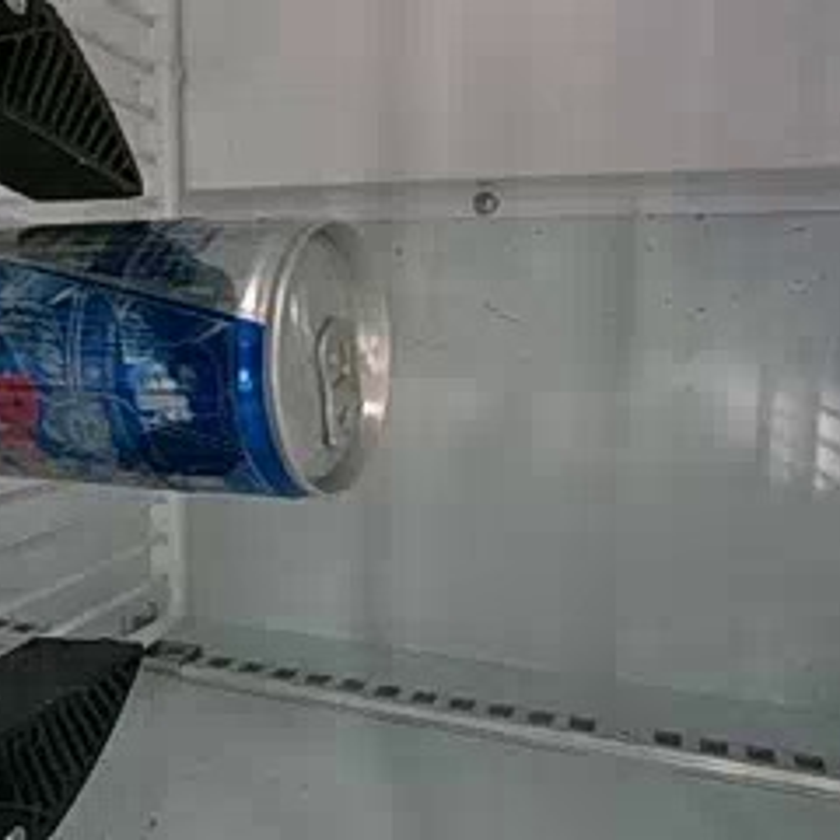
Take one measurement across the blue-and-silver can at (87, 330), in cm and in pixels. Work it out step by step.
Physical span ≈ 4.7 cm
Edge pixels: (87, 225), (87, 481)
Apparent span = 481 − 225 = 256 px
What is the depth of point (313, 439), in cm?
13.3
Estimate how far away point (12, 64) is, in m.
0.127
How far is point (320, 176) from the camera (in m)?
0.292
